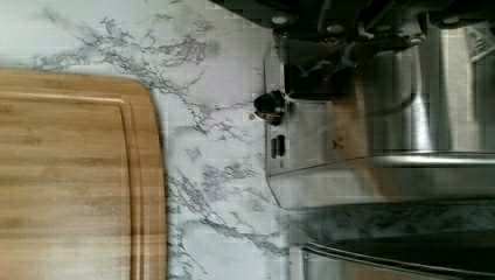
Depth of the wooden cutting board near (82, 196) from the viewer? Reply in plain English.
Close to 26.8 centimeters.

